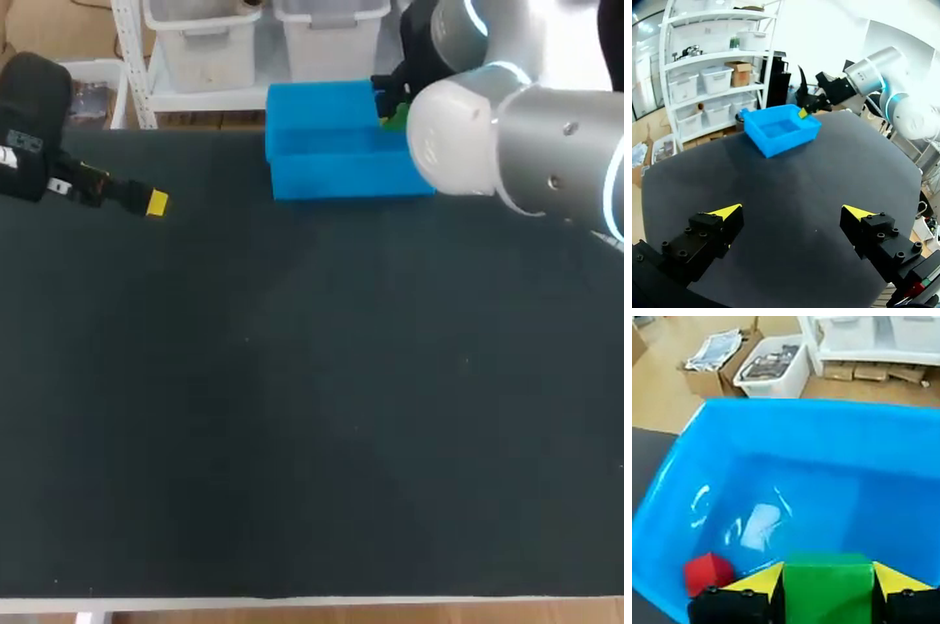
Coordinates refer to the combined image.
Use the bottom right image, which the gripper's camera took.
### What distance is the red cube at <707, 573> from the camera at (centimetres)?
20 centimetres

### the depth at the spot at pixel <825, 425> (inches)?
8 inches

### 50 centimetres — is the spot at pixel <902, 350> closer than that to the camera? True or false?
False

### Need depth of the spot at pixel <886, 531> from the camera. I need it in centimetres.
19 centimetres

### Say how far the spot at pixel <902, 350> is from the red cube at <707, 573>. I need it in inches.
50 inches

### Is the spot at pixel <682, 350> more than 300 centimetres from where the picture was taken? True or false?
False

